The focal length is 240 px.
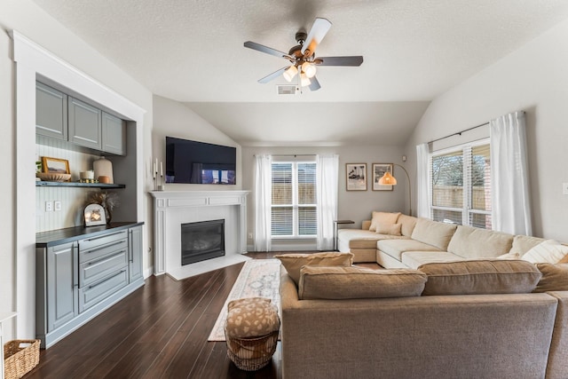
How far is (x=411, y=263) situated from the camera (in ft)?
10.5

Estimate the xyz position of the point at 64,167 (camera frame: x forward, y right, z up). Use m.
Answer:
(2.73, -2.49, 0.25)

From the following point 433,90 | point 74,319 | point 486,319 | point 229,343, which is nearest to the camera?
point 486,319

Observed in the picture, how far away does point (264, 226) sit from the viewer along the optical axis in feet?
17.4

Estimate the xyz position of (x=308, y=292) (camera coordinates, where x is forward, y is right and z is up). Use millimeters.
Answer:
(1442, 146, -617)

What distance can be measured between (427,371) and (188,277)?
328 centimetres

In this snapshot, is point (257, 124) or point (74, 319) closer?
point (74, 319)

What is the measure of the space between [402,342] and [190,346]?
171cm

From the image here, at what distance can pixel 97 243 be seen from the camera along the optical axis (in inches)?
104

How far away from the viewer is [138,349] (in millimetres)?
2049

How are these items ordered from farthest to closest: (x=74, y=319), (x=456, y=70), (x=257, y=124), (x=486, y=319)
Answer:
(x=257, y=124)
(x=456, y=70)
(x=74, y=319)
(x=486, y=319)

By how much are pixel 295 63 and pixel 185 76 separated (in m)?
1.77

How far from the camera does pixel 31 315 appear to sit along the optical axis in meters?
2.04

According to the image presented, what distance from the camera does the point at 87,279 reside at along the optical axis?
2496 millimetres

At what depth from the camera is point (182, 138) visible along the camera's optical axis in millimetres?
4297

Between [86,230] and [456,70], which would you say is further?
[456,70]

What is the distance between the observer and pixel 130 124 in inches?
137

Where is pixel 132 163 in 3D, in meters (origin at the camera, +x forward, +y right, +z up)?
(3.47, -2.18, 0.37)

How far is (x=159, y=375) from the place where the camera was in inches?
68.9

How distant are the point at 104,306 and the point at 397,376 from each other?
9.84 ft

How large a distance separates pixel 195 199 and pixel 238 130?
1.62 m

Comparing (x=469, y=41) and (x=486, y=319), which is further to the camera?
(x=469, y=41)

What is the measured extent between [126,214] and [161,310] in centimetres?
154
